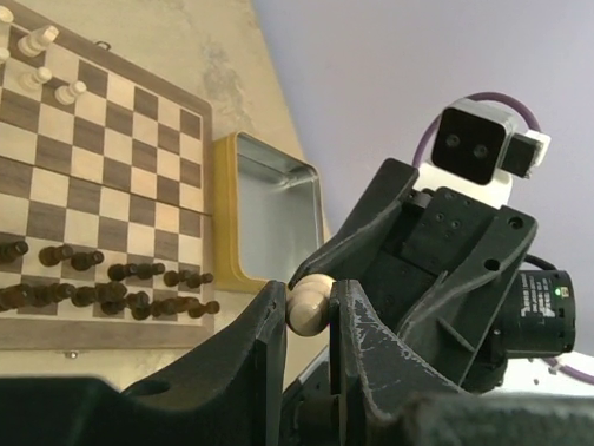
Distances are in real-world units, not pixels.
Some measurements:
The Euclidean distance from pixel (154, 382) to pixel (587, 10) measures 72.7 cm.
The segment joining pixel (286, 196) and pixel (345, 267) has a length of 51.6 cm.
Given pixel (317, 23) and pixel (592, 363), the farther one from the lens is pixel (317, 23).
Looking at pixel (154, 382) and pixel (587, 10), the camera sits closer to pixel (154, 382).
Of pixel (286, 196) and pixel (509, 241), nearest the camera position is pixel (509, 241).
